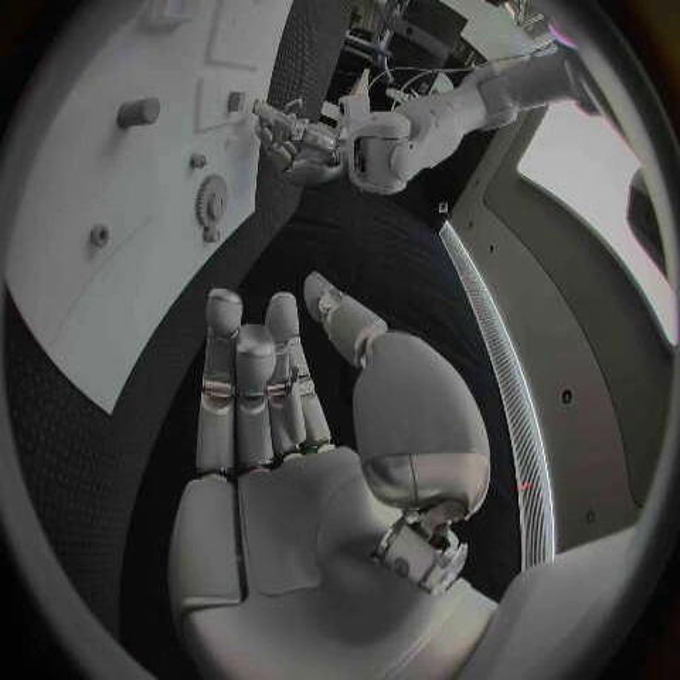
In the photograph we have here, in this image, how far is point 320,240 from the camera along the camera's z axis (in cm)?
195.4

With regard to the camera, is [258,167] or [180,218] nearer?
[180,218]

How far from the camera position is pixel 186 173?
145 mm

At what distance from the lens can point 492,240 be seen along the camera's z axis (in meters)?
2.011

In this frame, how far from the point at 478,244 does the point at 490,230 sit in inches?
11.13

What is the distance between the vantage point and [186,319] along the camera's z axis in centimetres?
25.1

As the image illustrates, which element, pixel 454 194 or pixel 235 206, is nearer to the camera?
pixel 235 206

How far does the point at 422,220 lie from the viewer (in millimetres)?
2933

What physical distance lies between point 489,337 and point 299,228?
2.442 metres

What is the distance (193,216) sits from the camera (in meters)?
0.188

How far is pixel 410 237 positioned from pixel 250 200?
272.5 cm

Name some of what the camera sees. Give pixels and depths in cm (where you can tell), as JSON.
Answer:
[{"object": "disc", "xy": [214, 203], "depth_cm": 21.8}, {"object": "board", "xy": [85, 241]}]

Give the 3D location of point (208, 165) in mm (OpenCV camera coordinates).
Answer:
(-166, -184, 175)

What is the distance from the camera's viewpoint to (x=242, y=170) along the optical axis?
26.2 centimetres

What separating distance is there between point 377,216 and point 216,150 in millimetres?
2776

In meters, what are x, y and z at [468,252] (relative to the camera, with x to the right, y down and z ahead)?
(2.095, -1.104, 2.456)

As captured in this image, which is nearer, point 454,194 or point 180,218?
point 180,218

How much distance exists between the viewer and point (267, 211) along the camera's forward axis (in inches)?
17.86
